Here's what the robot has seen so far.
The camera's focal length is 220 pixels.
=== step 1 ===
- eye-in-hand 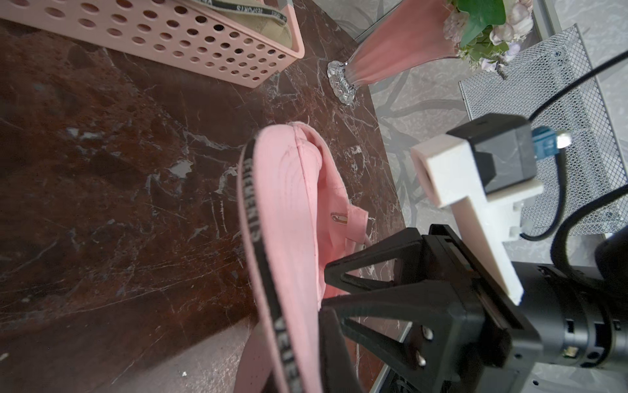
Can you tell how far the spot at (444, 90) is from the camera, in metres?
0.608 m.
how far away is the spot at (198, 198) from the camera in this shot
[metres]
0.209 m.
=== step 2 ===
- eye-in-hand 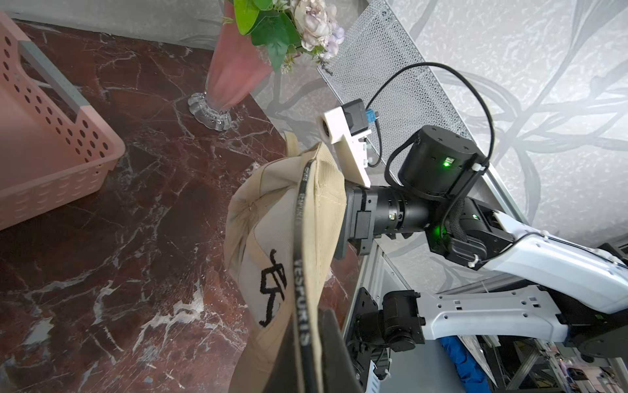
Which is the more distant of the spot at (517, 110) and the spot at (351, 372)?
The spot at (517, 110).
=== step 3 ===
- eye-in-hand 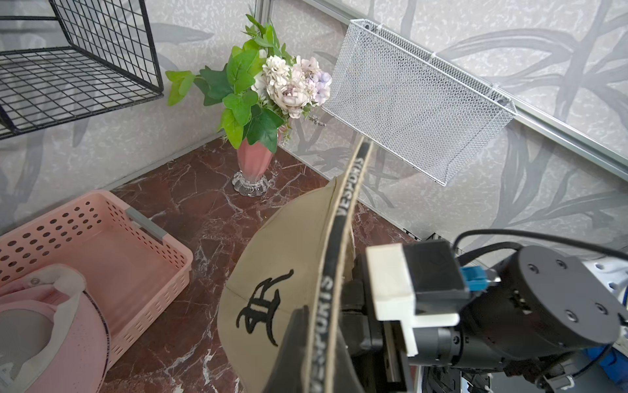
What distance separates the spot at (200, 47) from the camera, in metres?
0.519 m.
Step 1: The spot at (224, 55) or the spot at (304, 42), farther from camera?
The spot at (304, 42).
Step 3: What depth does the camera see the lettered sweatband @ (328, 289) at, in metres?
0.071 m.
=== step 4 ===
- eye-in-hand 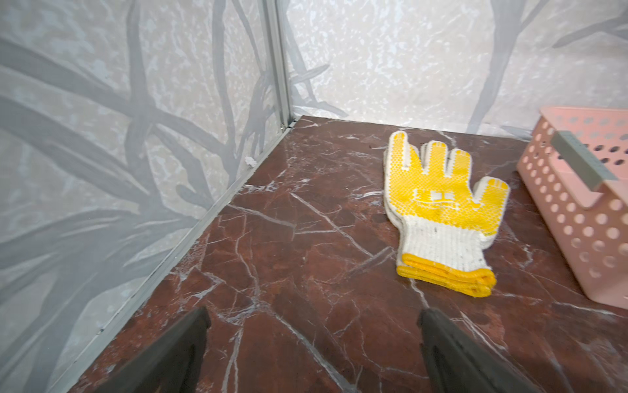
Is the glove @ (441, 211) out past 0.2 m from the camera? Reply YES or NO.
YES.
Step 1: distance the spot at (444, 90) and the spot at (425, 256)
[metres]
0.614 m.
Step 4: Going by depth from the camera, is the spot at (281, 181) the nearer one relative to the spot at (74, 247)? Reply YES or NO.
NO.
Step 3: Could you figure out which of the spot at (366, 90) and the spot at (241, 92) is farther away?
The spot at (366, 90).
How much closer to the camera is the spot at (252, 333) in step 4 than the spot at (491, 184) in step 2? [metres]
0.361 m.
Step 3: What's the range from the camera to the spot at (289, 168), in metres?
0.686 m.
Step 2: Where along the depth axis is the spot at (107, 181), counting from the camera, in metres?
0.297 m.
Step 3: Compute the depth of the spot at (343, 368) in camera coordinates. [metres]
0.062 m.
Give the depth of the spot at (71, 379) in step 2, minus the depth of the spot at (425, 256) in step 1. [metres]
0.042 m.
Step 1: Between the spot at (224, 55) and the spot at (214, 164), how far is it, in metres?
0.100 m.
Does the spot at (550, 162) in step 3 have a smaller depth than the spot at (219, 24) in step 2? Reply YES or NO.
YES.
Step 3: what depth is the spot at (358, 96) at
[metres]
0.605 m.
